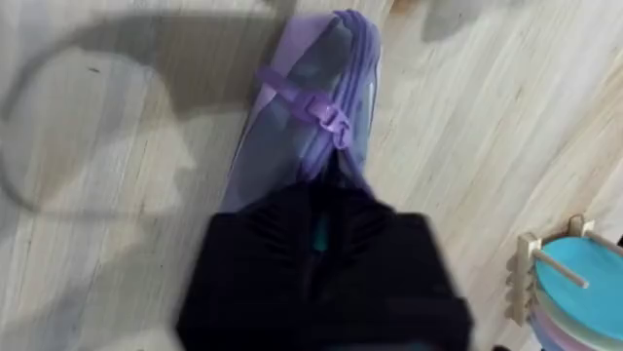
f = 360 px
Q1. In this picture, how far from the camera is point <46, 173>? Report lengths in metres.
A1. 0.237 metres.

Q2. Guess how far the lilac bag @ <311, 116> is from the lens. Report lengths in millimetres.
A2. 186 millimetres.

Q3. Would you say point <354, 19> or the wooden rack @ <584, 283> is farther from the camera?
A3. The wooden rack @ <584, 283>.

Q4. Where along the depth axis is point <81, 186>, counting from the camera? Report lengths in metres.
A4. 0.246 metres.

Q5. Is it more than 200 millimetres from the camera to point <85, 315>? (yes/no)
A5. Yes.

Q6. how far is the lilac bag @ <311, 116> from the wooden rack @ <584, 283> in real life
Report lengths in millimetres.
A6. 317 millimetres.

